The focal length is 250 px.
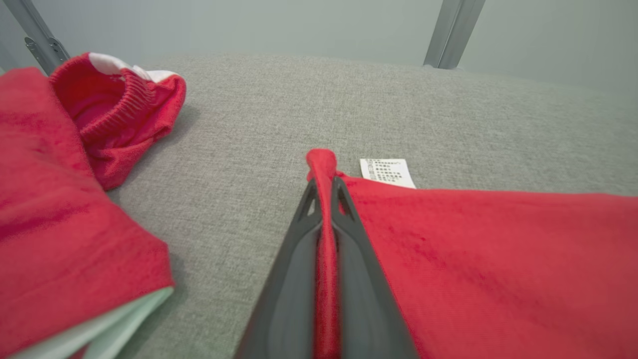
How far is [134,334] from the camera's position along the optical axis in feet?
0.276

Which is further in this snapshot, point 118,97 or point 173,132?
point 173,132

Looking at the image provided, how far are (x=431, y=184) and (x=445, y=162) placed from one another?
22 mm

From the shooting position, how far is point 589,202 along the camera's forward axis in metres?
0.110

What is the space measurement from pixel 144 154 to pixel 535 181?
22.8 cm

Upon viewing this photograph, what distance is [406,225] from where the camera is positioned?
0.346 feet

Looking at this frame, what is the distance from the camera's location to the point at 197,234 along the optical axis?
0.111 meters

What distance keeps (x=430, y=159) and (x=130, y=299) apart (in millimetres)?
151

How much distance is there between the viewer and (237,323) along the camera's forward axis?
0.087 meters

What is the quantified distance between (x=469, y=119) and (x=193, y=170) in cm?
18.5

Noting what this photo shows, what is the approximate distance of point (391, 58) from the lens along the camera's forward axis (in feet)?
1.753

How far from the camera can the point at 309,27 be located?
1.694 ft

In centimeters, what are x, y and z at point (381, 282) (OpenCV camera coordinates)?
(1.6, 2.9, 6.2)

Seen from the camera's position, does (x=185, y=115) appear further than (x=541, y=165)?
Yes

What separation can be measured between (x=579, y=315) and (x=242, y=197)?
0.145 metres

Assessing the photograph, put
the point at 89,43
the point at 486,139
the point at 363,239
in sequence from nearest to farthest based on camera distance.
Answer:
the point at 363,239
the point at 486,139
the point at 89,43

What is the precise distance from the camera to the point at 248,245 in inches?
4.21

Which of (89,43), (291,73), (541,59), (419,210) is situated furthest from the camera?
(89,43)

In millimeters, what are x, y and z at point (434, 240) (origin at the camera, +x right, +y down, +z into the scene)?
(48, 29, 100)

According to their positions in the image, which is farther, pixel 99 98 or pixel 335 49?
pixel 335 49

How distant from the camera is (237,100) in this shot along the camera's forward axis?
185 millimetres

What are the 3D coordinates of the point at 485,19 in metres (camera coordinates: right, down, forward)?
(0.316, -0.287, 0.448)

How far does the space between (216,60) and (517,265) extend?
0.905 ft
